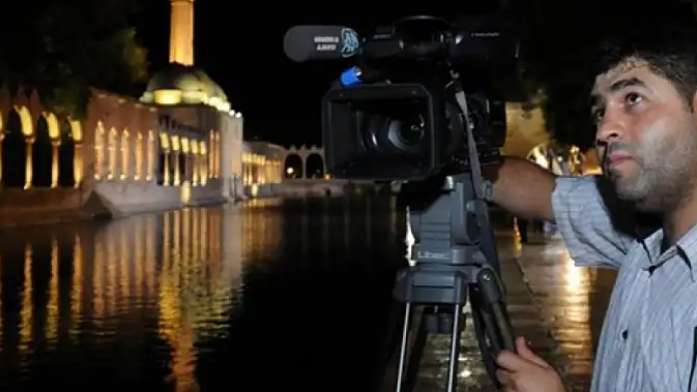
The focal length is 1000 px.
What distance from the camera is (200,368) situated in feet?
25.5

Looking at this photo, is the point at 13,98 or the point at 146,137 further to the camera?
the point at 146,137

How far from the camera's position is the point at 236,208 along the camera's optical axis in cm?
4859

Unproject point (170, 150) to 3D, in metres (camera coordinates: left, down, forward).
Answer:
(8.96, -2.31, 50.92)

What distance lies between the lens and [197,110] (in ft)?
197

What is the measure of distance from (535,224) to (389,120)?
22.3 metres

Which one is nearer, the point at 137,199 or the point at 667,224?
the point at 667,224

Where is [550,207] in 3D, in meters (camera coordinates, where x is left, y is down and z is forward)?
(-0.51, 0.03, 2.51)

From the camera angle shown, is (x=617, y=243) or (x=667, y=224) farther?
(x=617, y=243)

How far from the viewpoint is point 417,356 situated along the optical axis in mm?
2782

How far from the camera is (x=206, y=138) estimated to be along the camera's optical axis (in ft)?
198

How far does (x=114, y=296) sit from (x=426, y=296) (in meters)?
10.2

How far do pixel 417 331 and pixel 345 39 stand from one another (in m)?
0.95

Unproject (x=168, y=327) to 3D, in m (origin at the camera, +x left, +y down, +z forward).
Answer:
(1.72, 1.26, 9.68)

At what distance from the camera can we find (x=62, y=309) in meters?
10.9

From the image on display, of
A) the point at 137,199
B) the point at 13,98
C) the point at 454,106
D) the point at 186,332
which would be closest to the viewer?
the point at 454,106

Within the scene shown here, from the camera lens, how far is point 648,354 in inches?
65.5

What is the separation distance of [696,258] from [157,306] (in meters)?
9.91

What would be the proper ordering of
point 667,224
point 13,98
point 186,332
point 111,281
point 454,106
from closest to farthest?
point 667,224, point 454,106, point 186,332, point 111,281, point 13,98

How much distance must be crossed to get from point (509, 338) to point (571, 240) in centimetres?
32

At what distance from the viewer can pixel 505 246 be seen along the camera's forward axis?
18.7 metres

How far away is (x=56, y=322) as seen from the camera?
10.0 metres

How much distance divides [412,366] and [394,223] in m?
26.2
